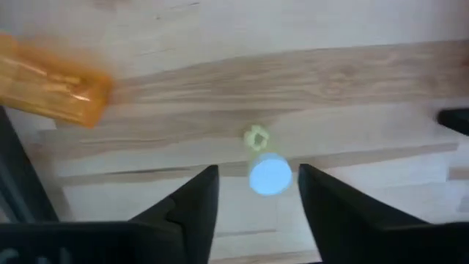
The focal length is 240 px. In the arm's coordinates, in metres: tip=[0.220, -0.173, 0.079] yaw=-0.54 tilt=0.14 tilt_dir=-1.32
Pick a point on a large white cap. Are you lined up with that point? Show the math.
Large white cap: at (271, 171)
Where the gripper would land: (238, 110)
Error right in the picture ≈ 0.013 m
Error up in the picture ≈ -0.016 m
Picture right, in the arm's axes = (cos(yaw), sin(yaw)) = (cos(-0.54), sin(-0.54)) = (0.858, -0.514)
Picture up, in the arm's axes = (-sin(yaw), cos(yaw)) = (0.514, 0.858)
Move = error right × picture right + error up × picture up = 0.013 × (0.858, -0.514) + (-0.016) × (0.514, 0.858) = (0.003, -0.020) m
New position = tip + move = (0.220, -0.173) + (0.003, -0.020) = (0.223, -0.193) m
Distance to move = √(0.003² + (-0.020)²) = 0.02022 m
Lined up (within 0.02 m)? 0.02022 ≥ 0.02, so no
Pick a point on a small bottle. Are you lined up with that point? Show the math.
Small bottle: at (51, 88)
Where the gripper would land: (238, 110)
Error right in the picture ≈ -0.125 m
Error up in the picture ≈ 0.025 m
Picture right, in the arm's axes = (cos(yaw), sin(yaw)) = (cos(-0.54), sin(-0.54)) = (0.858, -0.514)
Picture up, in the arm's axes = (-sin(yaw), cos(yaw)) = (0.514, 0.858)
Move = error right × picture right + error up × picture up = -0.125 × (0.858, -0.514) + 0.025 × (0.514, 0.858) = (-0.094, 0.086) m
New position = tip + move = (0.220, -0.173) + (-0.094, 0.086) = (0.126, -0.087) m
Distance to move = √((-0.094)² + 0.086²) = 0.127 m
Lined up (within 0.02 m)? 0.127 ≥ 0.02, so no
